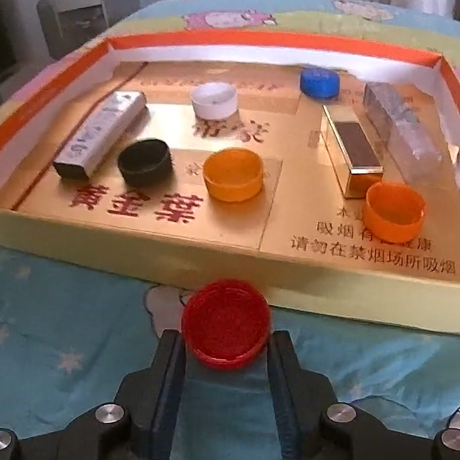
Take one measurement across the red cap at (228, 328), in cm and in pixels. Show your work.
Physical size ≈ 3.1 cm
Edge pixels: (208, 284), (246, 365)
Apparent size = √((246 − 208)² + (365 − 284)²) = 89 px
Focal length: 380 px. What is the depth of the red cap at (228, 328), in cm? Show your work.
Depth = focal length × physical size ÷ apparent size = 380 × 3.1 ÷ 89 = 13.2 cm
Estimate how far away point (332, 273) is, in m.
0.120
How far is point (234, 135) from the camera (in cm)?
21.8
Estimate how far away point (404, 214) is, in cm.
16.5
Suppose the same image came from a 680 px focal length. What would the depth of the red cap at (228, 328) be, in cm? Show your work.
Depth = focal length × physical size ÷ apparent size = 680 × 3.1 ÷ 89 = 23.7 cm
